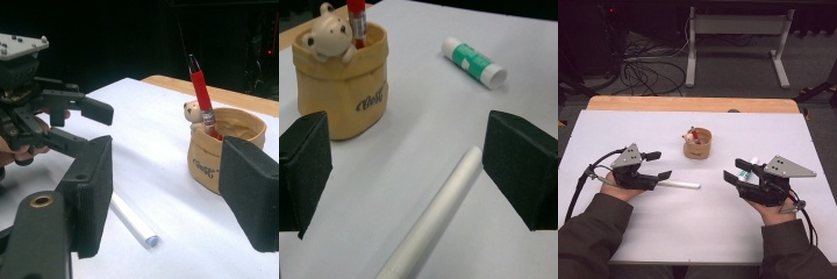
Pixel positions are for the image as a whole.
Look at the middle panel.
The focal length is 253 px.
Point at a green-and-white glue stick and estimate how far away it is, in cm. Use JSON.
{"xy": [474, 62], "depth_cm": 28.8}
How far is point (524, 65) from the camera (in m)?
0.32
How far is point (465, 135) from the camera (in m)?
0.23
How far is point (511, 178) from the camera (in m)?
0.09
